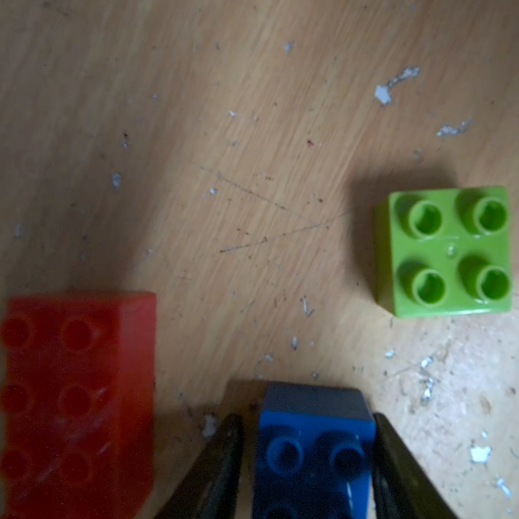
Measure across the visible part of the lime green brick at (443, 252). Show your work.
Physical size: about 3.1 cm
Edge pixels: (440, 190), (446, 314)
Apparent size = sqrt((446 - 440)^2 + (314 - 190)^2) = 124 px
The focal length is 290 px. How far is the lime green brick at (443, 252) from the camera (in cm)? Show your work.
Distance from the camera = focal length * physical size / apparent size = 290 * 3.1 / 124 = 7.2 cm
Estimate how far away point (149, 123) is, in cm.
9.3
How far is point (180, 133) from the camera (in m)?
0.093
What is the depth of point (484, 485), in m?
0.097
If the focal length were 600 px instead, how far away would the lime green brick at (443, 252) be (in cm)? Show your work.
Distance from the camera = focal length * physical size / apparent size = 600 * 3.1 / 124 = 15.0 cm
